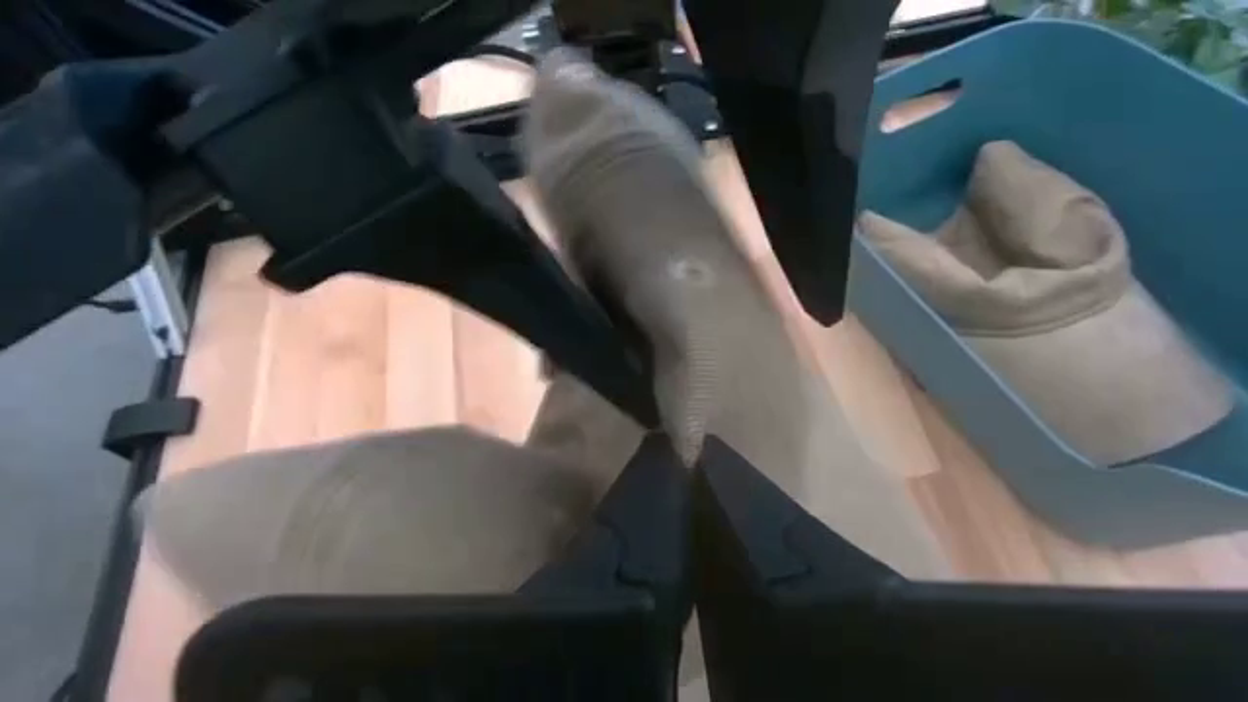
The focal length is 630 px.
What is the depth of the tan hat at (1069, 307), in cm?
35.8
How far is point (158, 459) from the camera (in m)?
0.408
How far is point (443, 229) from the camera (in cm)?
9.3
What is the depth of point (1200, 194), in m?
0.342
